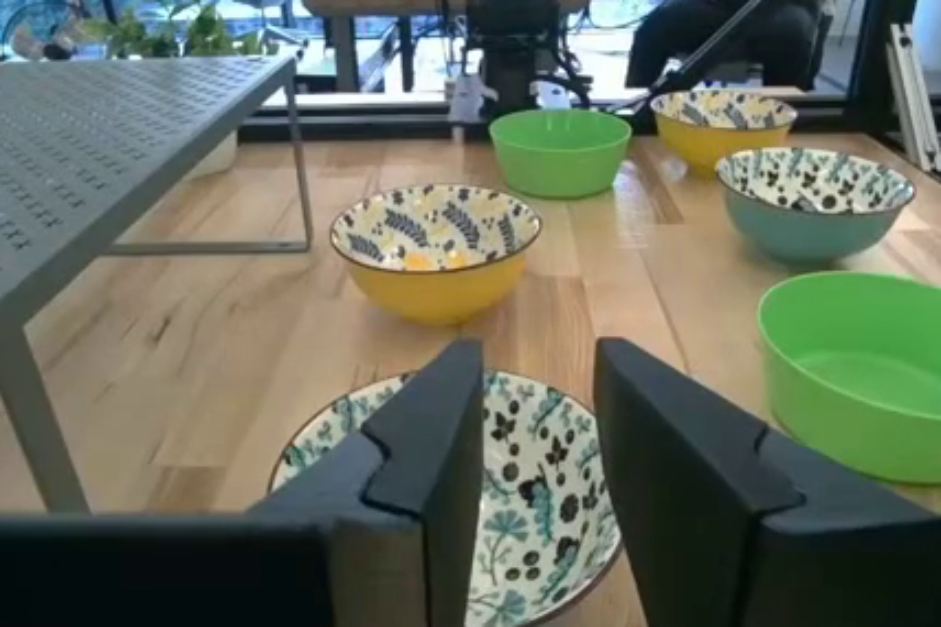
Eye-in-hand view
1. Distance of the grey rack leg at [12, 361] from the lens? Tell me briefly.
About 0.194 m.
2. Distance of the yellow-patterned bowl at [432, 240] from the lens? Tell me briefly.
About 0.464 m.
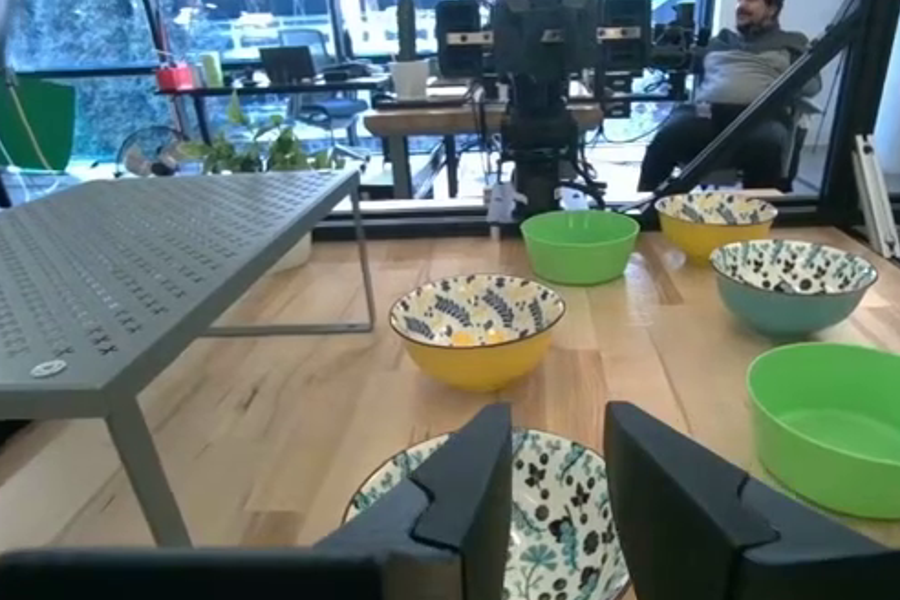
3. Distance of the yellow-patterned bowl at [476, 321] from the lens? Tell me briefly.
About 0.464 m.
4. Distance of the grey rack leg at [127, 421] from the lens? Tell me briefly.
About 0.194 m.
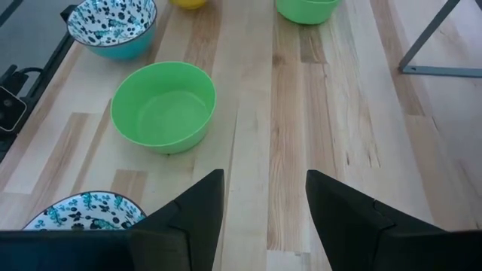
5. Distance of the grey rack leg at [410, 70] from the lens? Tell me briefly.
About 0.355 m.
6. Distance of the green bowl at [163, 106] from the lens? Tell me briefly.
About 0.323 m.
